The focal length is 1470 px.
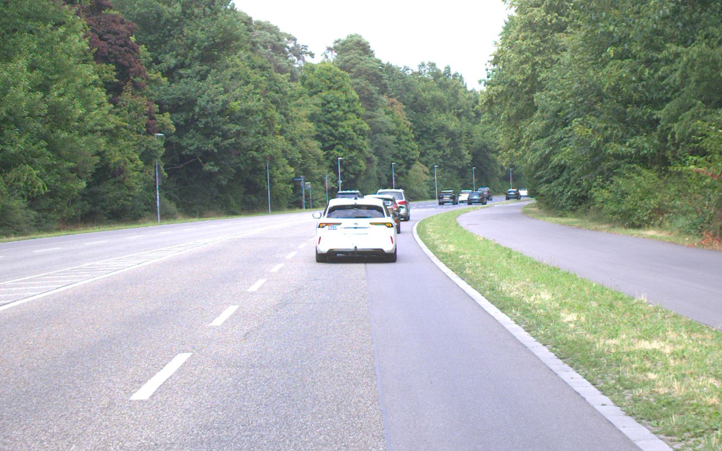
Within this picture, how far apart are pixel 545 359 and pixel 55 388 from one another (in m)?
4.53

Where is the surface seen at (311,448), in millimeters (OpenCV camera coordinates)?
(-288, 1306, 8662)

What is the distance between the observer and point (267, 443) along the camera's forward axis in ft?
29.2

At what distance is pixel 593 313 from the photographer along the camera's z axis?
57.1ft

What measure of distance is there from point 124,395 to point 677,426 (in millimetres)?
4074

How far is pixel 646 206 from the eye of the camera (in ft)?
145

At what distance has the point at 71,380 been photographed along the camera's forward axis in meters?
11.9

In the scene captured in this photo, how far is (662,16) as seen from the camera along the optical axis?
45.5 metres

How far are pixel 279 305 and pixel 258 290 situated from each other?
10.0 feet

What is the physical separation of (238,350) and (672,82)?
3251 centimetres

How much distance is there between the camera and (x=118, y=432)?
931 cm

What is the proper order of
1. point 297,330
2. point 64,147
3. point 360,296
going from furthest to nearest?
point 64,147 > point 360,296 > point 297,330

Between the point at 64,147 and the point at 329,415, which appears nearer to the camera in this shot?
the point at 329,415

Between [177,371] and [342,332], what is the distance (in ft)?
11.3

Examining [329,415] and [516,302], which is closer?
[329,415]

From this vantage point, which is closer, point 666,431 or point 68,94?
point 666,431

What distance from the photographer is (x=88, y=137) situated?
6973 centimetres

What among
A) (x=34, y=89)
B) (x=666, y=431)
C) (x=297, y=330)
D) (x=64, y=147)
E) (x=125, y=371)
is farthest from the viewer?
(x=64, y=147)

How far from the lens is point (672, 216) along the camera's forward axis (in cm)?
4256

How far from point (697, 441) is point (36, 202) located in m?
56.1

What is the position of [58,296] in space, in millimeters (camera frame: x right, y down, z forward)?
(-4389, 1030, 21343)

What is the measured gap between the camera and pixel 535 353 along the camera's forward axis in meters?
14.0

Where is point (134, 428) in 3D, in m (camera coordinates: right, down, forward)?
(-1.44, 1.28, 9.35)
